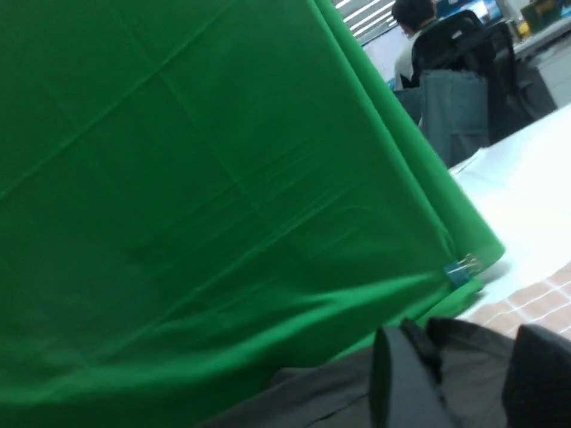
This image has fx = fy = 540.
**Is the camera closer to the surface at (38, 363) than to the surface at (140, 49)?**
no

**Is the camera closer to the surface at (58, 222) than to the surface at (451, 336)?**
no

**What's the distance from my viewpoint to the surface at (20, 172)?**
27.6 in

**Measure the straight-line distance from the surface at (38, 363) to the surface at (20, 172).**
10.9 in

